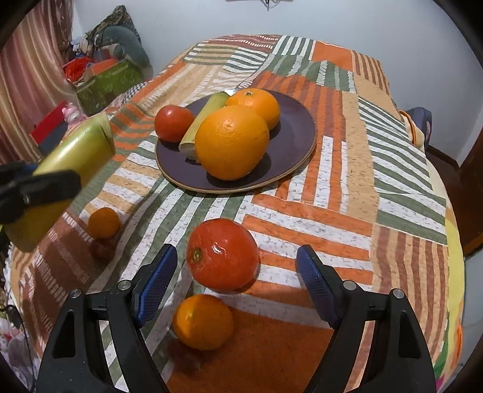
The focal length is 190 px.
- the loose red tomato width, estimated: 45 millimeters
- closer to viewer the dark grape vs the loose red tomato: the loose red tomato
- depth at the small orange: 87 millimeters
